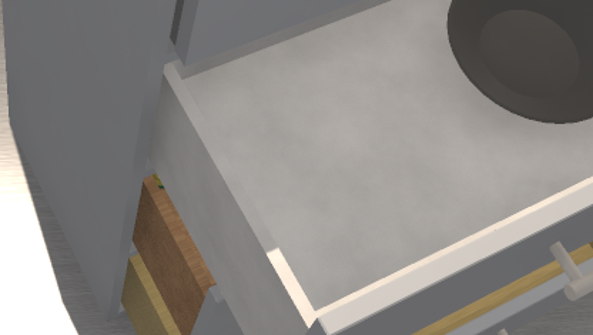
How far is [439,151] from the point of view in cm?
76.5

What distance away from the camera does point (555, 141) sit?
0.790 metres

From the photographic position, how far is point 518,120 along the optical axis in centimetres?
79.2

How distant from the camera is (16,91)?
0.949 m
